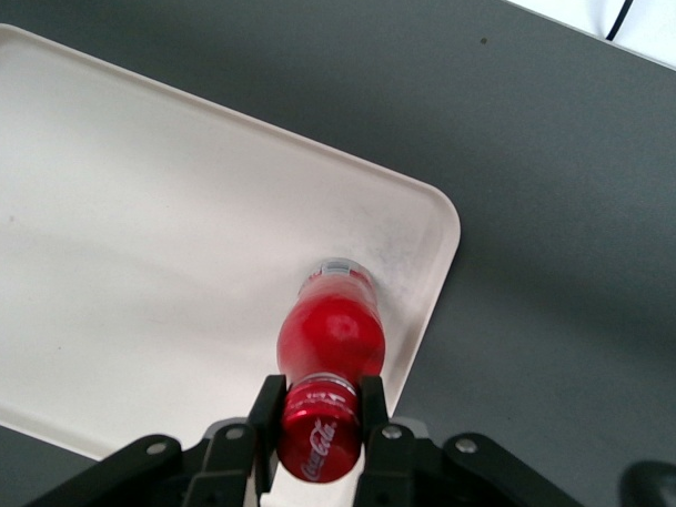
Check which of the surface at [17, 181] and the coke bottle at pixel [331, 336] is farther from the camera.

the surface at [17, 181]

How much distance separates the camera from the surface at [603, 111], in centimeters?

31.5 cm

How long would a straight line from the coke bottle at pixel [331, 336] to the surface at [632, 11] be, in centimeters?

35.0 cm

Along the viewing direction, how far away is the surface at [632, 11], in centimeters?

31.9 cm

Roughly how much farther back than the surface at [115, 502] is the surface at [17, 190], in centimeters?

21.8 cm

